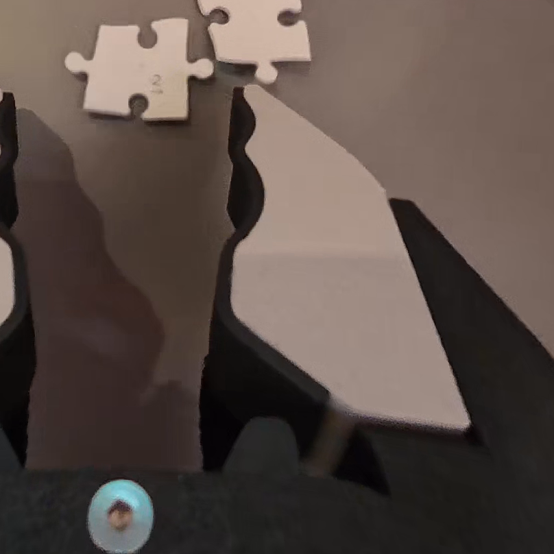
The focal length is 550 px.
closer to camera (point [424, 122] vs point [7, 140]) ... point [7, 140]
foreground pick, point [502, 97] vs point [462, 364] ... point [462, 364]
measured distance point [417, 337] to point [424, 122] (centimeters) ... 10.1
